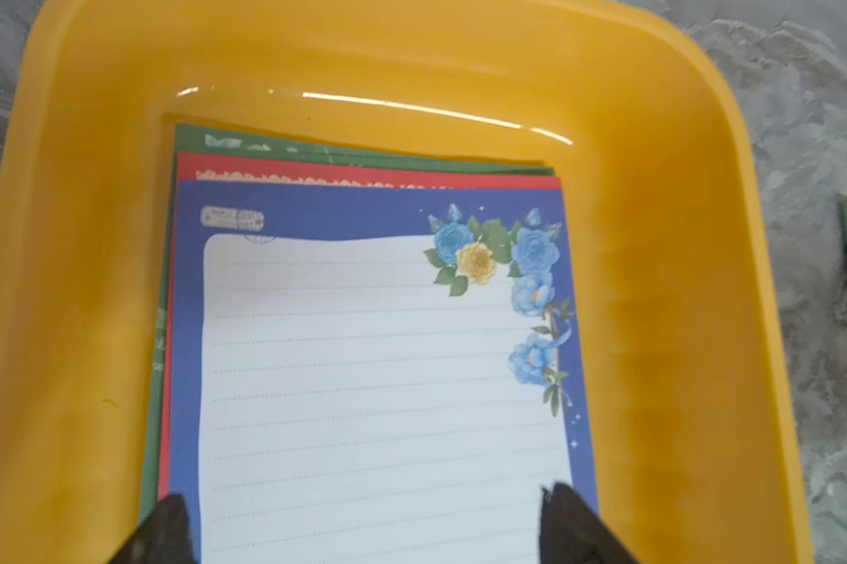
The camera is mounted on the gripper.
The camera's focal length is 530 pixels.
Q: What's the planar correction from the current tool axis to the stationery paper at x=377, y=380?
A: Right: 0.4 cm, down: 6.3 cm.
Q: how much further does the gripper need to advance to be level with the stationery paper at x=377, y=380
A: 9.6 cm.
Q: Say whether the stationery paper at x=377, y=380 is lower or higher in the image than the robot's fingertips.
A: Higher.
